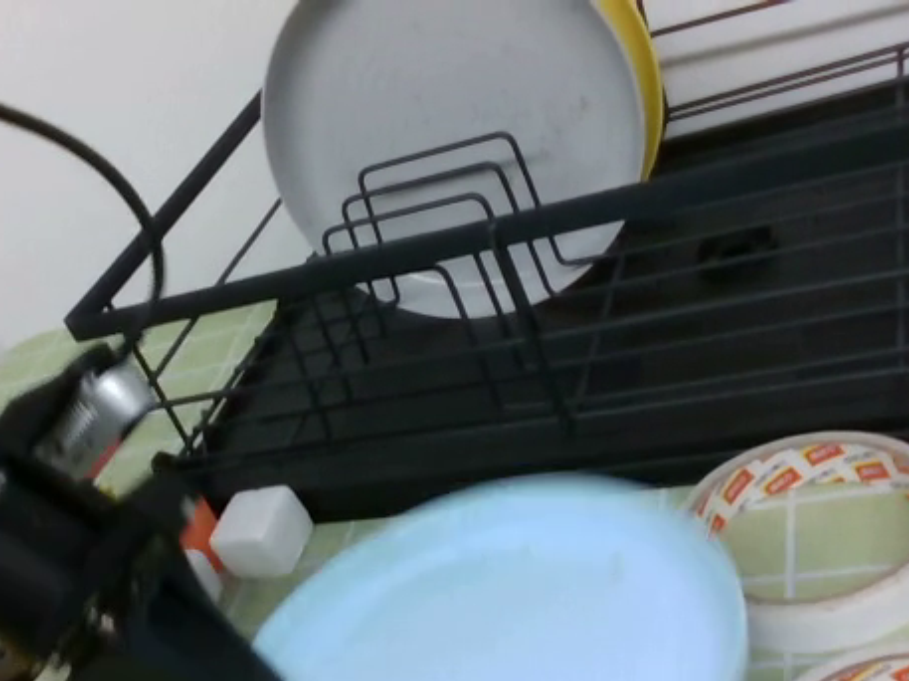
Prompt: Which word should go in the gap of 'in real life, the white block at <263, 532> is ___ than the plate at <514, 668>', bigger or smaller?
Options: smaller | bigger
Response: smaller

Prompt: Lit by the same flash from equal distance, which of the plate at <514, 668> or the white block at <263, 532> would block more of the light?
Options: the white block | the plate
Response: the plate

